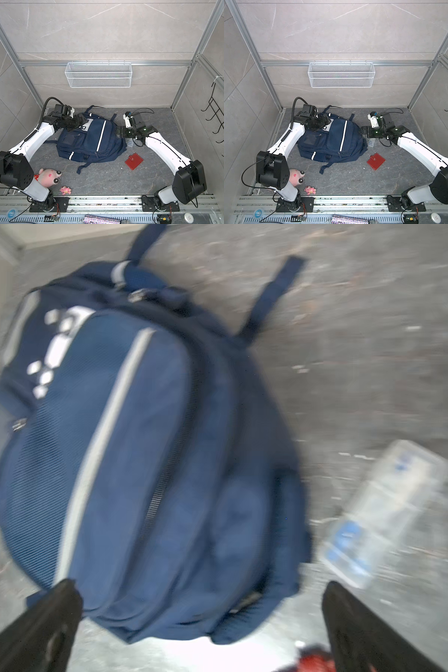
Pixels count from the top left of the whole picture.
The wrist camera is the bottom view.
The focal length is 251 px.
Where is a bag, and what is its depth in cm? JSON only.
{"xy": [136, 441], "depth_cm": 19.0}
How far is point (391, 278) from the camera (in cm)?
26.8
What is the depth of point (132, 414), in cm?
19.3
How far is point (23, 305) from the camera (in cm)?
33.2
